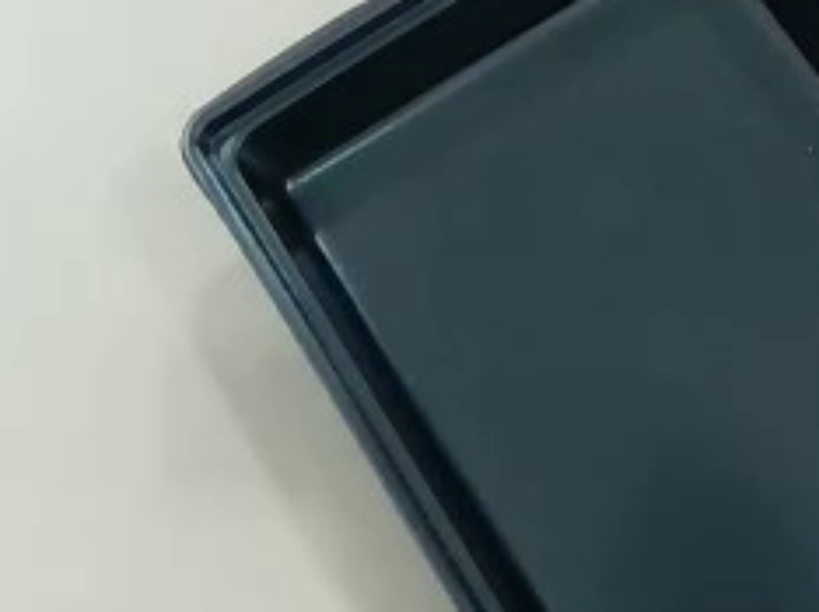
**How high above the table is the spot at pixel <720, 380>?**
Approx. 0 mm.

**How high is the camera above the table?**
Approx. 264 mm.

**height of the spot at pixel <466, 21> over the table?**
Approx. 16 mm.

